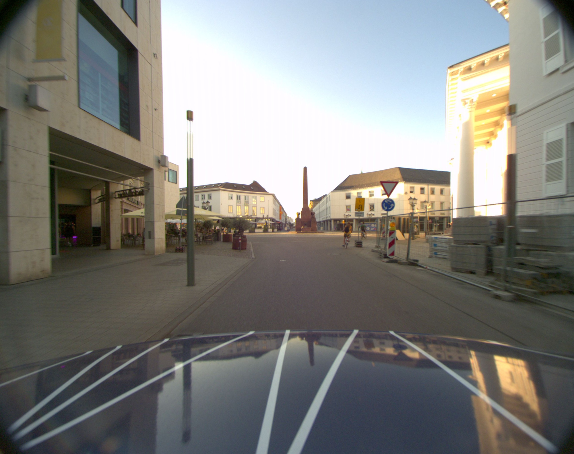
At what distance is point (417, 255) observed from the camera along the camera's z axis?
10350 mm

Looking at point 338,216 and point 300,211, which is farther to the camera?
point 338,216

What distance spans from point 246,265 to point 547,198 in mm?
12714

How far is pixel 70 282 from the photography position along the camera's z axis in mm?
5698

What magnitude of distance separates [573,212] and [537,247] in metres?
5.75

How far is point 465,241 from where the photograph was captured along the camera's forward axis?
6.06 meters

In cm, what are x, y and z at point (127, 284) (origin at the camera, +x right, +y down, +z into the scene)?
(-445, 154, 559)

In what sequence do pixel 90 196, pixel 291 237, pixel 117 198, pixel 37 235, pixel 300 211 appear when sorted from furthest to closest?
pixel 300 211 > pixel 291 237 > pixel 90 196 > pixel 117 198 > pixel 37 235

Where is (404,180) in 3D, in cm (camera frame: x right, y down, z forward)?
(2771, -1146, 4788)

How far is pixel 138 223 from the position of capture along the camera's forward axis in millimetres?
27504

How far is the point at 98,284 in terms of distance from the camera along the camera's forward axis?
5605mm

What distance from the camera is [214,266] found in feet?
26.6

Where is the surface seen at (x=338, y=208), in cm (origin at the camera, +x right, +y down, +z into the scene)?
(1466, -602, 5827)

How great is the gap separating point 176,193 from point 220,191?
12.6 meters

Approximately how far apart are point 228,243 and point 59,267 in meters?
12.2

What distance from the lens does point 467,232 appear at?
6.05m

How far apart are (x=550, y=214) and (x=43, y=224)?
17657 mm

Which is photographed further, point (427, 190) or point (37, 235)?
point (427, 190)

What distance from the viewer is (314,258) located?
385 inches

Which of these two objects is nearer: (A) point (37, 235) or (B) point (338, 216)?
(A) point (37, 235)

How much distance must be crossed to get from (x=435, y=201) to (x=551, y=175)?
49.6m

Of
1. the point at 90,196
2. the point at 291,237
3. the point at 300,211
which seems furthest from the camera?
the point at 300,211

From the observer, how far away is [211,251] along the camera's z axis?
13259mm
